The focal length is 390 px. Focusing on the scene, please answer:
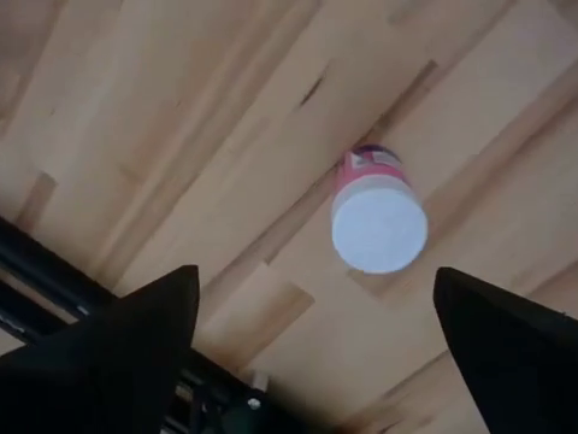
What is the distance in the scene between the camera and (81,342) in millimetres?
62

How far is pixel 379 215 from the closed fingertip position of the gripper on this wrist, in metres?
0.054

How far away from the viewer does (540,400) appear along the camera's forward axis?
0.232ft

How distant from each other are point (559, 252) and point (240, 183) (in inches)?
7.68

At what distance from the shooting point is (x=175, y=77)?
21.9 centimetres

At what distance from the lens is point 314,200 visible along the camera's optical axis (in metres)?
0.237

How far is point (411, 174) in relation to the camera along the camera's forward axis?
0.222 meters

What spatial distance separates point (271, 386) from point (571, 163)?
25.1 cm

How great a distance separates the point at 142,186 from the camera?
249 mm

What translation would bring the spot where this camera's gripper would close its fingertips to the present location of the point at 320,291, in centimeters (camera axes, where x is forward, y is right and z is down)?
(15.3, 1.1, 3.0)

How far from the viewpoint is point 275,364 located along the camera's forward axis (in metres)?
0.294

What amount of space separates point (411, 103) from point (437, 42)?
3.1 centimetres

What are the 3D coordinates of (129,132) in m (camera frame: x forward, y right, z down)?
(0.235, -0.096, -0.051)

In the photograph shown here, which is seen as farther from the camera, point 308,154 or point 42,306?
point 42,306

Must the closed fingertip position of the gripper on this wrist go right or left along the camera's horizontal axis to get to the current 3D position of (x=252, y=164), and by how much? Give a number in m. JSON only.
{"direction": "left", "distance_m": 0.032}

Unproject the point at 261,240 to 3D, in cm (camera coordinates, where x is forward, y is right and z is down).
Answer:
(25.3, -1.8, 1.5)

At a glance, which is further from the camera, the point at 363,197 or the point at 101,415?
the point at 363,197

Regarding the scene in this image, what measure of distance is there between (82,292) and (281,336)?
0.478 feet

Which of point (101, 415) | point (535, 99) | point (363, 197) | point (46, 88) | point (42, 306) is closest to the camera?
point (101, 415)

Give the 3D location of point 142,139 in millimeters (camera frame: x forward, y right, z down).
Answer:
(236, -89, -47)

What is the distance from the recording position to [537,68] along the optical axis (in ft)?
0.632

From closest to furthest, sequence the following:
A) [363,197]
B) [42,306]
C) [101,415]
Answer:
[101,415]
[363,197]
[42,306]

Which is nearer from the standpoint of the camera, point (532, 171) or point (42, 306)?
point (532, 171)

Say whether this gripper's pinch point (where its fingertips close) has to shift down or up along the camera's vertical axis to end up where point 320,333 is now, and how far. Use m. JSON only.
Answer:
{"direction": "down", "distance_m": 0.063}

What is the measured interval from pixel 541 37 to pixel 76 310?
327 millimetres

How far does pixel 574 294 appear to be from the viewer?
23.9 centimetres
